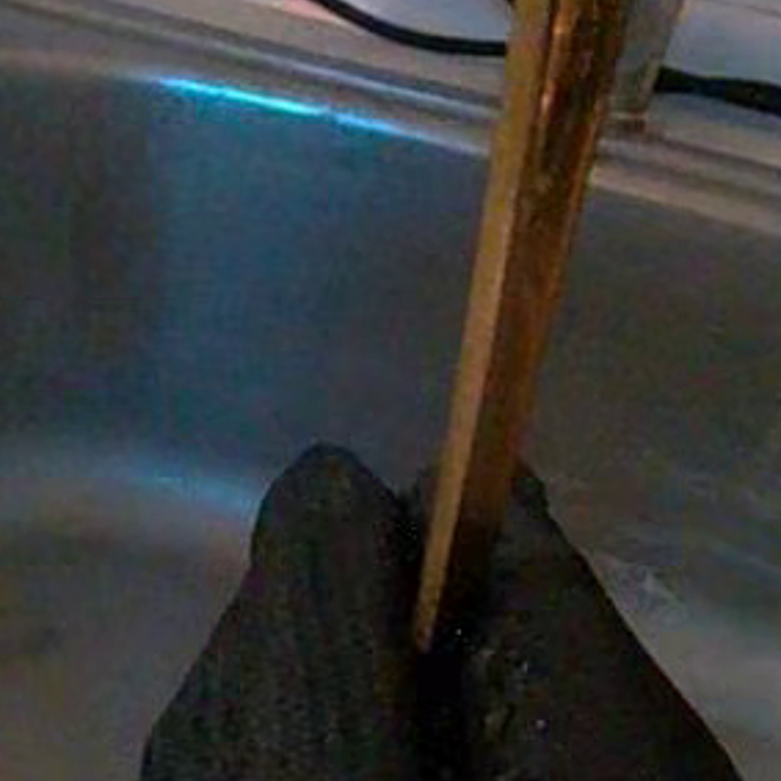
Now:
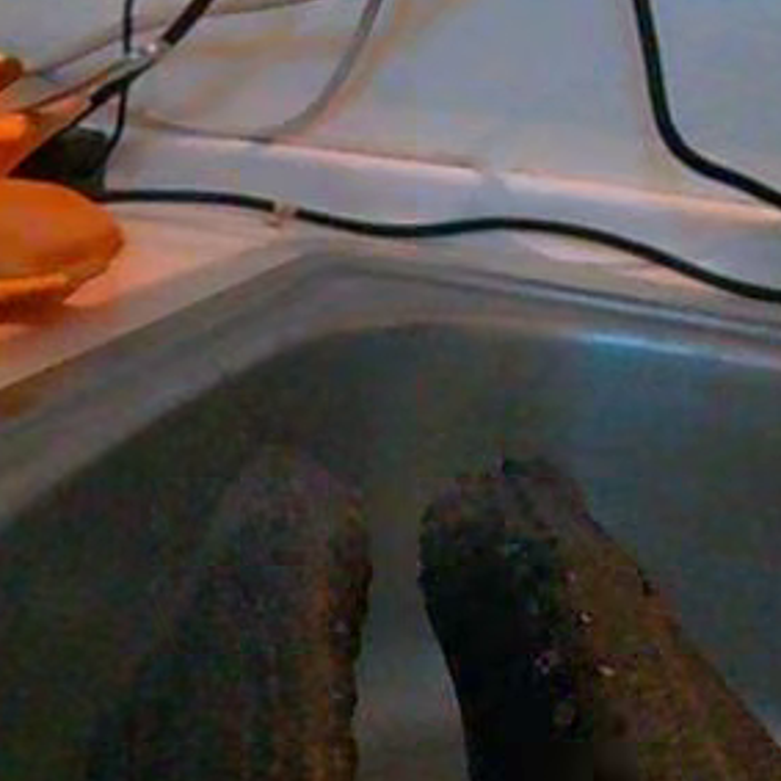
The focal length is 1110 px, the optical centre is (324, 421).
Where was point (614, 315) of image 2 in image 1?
[221, 60]
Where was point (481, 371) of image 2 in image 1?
[58, 121]
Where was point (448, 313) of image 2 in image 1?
[16, 46]
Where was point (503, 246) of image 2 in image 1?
out of view
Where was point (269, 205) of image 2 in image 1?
out of view
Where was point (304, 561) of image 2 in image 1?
on the gripper
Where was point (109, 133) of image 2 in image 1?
out of view
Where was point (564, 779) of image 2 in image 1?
on the gripper
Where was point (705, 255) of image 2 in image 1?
out of view
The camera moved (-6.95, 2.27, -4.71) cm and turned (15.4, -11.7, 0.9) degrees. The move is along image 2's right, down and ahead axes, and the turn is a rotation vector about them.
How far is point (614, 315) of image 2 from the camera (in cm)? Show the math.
In image 1: (221, 60)
Lens distortion: small
Without the rotation = (221, 60) rotated by (-15.4, 11.7, -0.9) degrees = (446, 371)
Shift in x = 446 − 614 = -168 px
Pixels from centre = 446 − 324 = 122 px
Depth = (focal length × move right − pixels from centre × move ahead) ÷ shift = (1110 × (-6.95) − 122 × (-4.71)) ÷ (-168) = (-7714.5 − (-574.62)) ÷ (-168) = -7139.88 ÷ (-168) = 42.5 cm
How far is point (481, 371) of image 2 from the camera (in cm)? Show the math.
In image 1: (58, 121)
Lens distortion: small
Without the rotation = (58, 121) rotated by (-15.4, 11.7, -0.9) degrees = (294, 433)
Shift in x = 294 − 481 = -187 px
Pixels from centre = 294 − 324 = -30 px
Depth = (focal length × move right − pixels from centre × move ahead) ÷ shift = (1110 × (-6.95) − (-30) × (-4.71)) ÷ (-187) = (-7714.5 − 141.3) ÷ (-187) = -7855.8 ÷ (-187) = 42.0 cm
